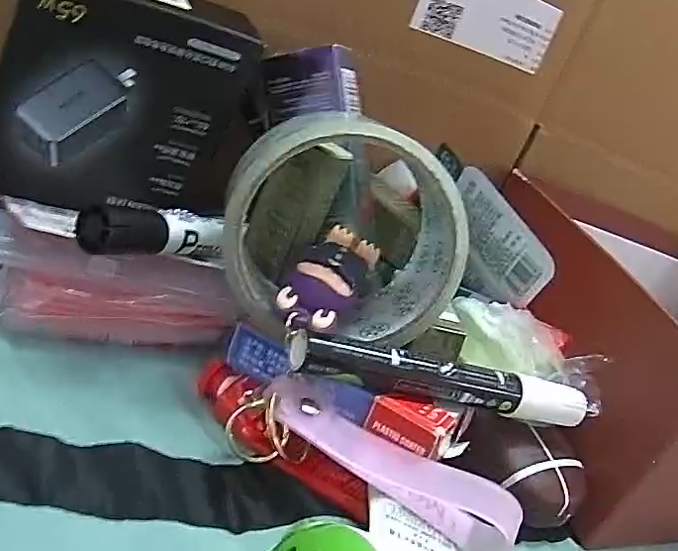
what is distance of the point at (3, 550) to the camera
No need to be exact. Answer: ~7 inches
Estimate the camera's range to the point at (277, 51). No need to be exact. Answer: ~13 inches
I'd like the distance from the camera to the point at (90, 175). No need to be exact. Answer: ~11 inches
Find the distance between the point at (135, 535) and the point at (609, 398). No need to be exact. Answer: ~8 inches
